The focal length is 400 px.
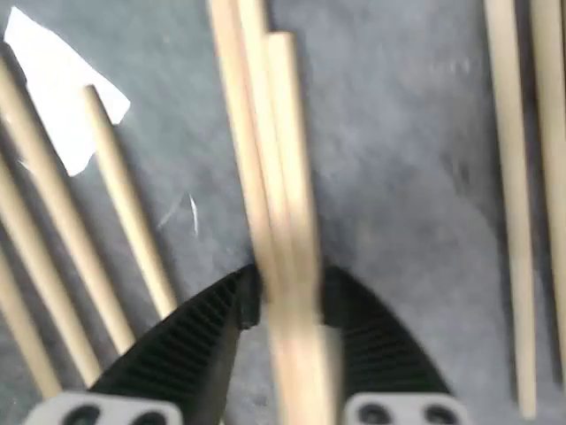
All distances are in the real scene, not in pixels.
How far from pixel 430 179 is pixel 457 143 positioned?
13 millimetres

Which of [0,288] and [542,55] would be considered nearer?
[542,55]

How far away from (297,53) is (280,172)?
0.111 feet

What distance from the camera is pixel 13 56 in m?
0.110

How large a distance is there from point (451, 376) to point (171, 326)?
11.1cm

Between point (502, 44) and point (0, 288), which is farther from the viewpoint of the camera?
point (0, 288)

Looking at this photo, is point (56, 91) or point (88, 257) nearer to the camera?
point (56, 91)

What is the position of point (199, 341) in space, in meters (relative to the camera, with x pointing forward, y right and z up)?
(0.097, -0.023, -0.031)

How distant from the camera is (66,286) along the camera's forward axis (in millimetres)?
143

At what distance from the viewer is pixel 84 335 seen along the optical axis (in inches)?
5.93

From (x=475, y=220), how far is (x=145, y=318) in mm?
121

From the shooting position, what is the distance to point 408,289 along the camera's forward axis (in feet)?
0.454

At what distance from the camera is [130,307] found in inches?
5.78

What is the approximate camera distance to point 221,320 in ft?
0.346

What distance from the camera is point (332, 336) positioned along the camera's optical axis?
14.9 centimetres

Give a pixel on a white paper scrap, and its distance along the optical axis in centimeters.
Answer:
(53, 80), 11.3 centimeters

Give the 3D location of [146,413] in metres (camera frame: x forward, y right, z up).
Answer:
(0.075, -0.027, -0.038)

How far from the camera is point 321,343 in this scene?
14.8cm
